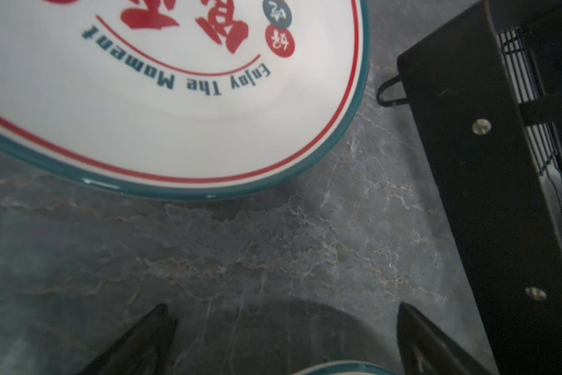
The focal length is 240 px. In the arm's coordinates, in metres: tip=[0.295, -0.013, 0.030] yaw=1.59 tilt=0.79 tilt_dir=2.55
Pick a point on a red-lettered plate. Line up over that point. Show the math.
Red-lettered plate: pixel (151, 114)
Where the gripper would land: (255, 297)
Offset right in the picture ~ -0.050 m
Offset up in the picture ~ 0.074 m
Picture right, in the arm's axes = (cos(yaw), sin(yaw)) = (cos(1.59), sin(1.59)) = (-0.019, 1.000)
Picture up, in the arm's axes = (-sin(yaw), cos(yaw)) = (-1.000, -0.019)
Move = offset right * picture right + offset up * picture up = -0.050 * (-0.019, 1.000) + 0.074 * (-1.000, -0.019) = (-0.073, -0.051) m
Goal = tip + move = (0.295, -0.013) + (-0.073, -0.051) = (0.222, -0.064) m
Length of the move = sqrt((-0.073)**2 + (-0.051)**2) = 0.089 m
Lined up before moving (within 0.02 m)? 0.089 >= 0.02, so no
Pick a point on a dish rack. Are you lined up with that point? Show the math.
Dish rack: pixel (496, 181)
Where the gripper would land: (255, 297)
Offset right in the picture ~ 0.119 m
Offset up in the picture ~ 0.054 m
Picture right, in the arm's axes = (cos(yaw), sin(yaw)) = (cos(1.59), sin(1.59)) = (-0.019, 1.000)
Picture up, in the arm's axes = (-sin(yaw), cos(yaw)) = (-1.000, -0.019)
Move = offset right * picture right + offset up * picture up = 0.119 * (-0.019, 1.000) + 0.054 * (-1.000, -0.019) = (-0.056, 0.118) m
Goal = tip + move = (0.295, -0.013) + (-0.056, 0.118) = (0.239, 0.105) m
Length of the move = sqrt((-0.056)**2 + 0.118**2) = 0.131 m
Lined up (within 0.02 m)? 0.131 >= 0.02, so no
